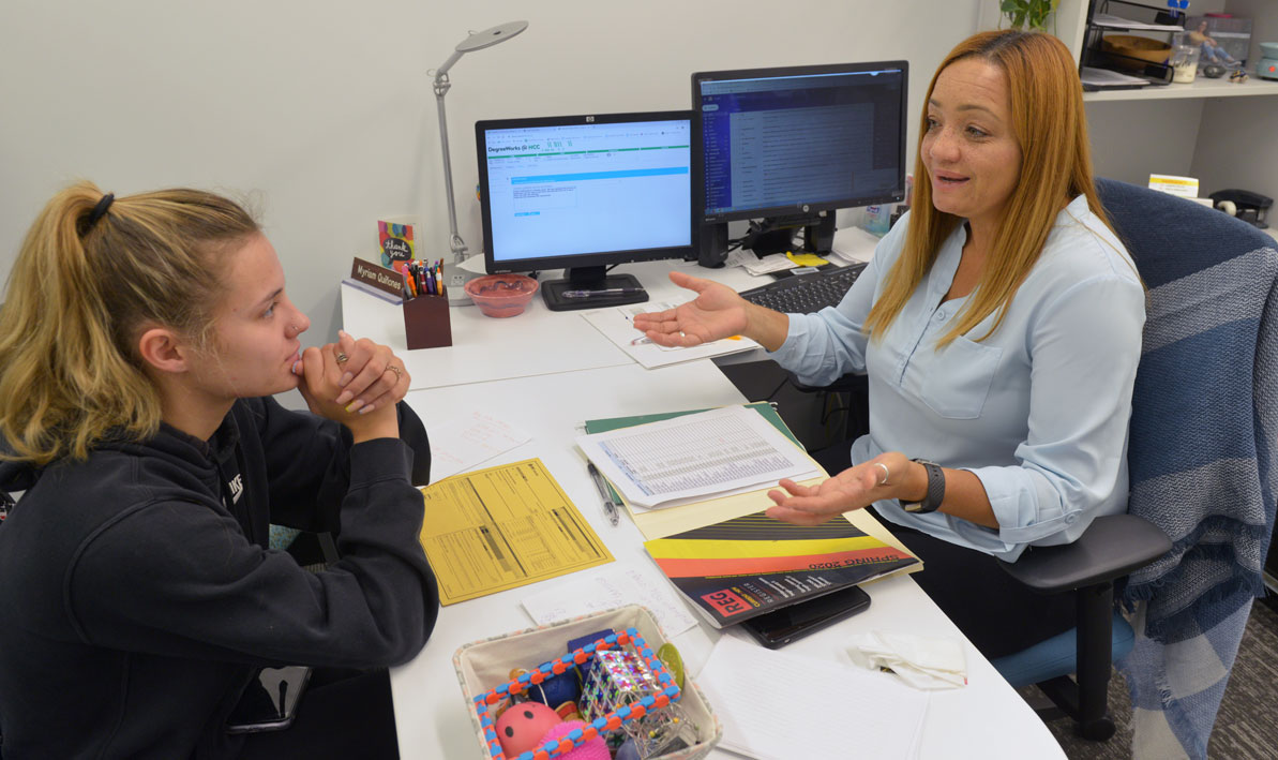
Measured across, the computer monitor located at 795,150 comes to 0.5 m.
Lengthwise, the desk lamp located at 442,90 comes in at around 0.5 m.
